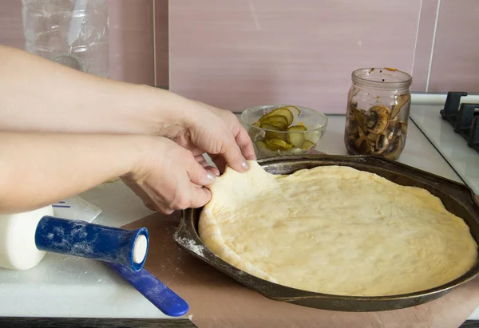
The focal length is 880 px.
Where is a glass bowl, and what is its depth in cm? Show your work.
Location: (283, 129)
Edges: (243, 124), (325, 130)
Size in pixels = √((325 - 243)² + (130 - 124)²) = 82 px
Actual size ≈ 11.3 cm
Distance from the camera = focal length · actual size / size in pixels = 880 · 11.3 / 82 = 121.3 cm
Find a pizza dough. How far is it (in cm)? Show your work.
Location: (335, 231)
Edges: (201, 214), (477, 250)
Size in pixels = √((477 - 201)² + (250 - 214)²) = 278 px
Actual size ≈ 32.3 cm
Distance from the camera = focal length · actual size / size in pixels = 880 · 32.3 / 278 = 102.2 cm
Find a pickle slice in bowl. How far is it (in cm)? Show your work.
Location: (279, 113)
Edges: (259, 118), (293, 116)
Size in pixels = √((293 - 259)² + (118 - 116)²) = 34 px
Actual size ≈ 4.7 cm
Distance from the camera = focal length · actual size / size in pixels = 880 · 4.7 / 34 = 121.6 cm
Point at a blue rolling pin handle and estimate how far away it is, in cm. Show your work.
Location: (89, 240)
Edges: (35, 231), (147, 250)
Size in pixels = √((147 - 35)² + (250 - 231)²) = 114 px
Actual size ≈ 12.2 cm
Distance from the camera = focal length · actual size / size in pixels = 880 · 12.2 / 114 = 94.2 cm
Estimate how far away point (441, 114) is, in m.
1.351
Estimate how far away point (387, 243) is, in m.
1.003
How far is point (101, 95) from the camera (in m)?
0.994
